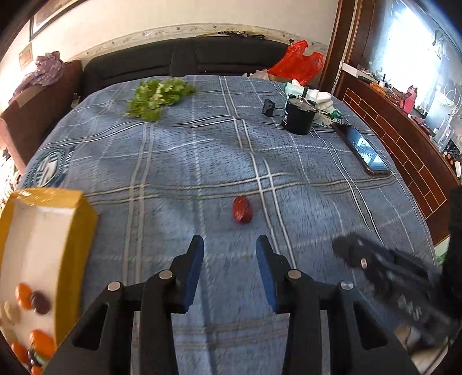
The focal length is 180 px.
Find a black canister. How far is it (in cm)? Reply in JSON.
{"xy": [299, 115], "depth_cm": 27.2}
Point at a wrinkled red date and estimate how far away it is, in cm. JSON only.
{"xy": [241, 209], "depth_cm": 18.3}
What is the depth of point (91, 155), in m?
0.224
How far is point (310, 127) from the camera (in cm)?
29.9
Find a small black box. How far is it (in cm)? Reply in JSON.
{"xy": [268, 107], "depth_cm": 30.6}
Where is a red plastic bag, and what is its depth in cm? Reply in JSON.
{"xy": [297, 62], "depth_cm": 75.9}
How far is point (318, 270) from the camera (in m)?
0.158
